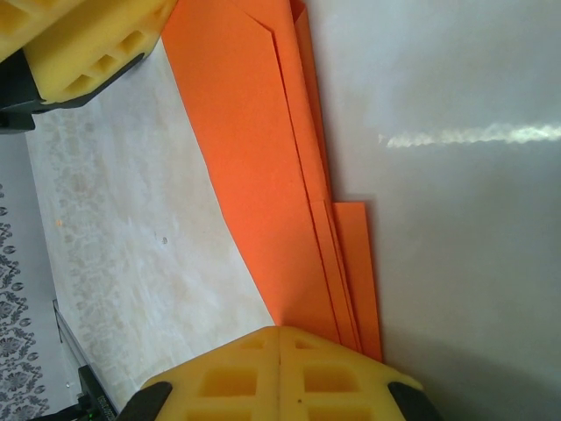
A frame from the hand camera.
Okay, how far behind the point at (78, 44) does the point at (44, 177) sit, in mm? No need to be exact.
294

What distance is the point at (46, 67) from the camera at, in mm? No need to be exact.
98

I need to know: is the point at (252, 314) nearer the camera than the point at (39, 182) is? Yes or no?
yes

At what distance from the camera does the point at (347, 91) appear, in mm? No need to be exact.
69

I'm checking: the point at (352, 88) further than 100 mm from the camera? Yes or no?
no

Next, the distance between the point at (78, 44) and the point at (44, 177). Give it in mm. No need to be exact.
363

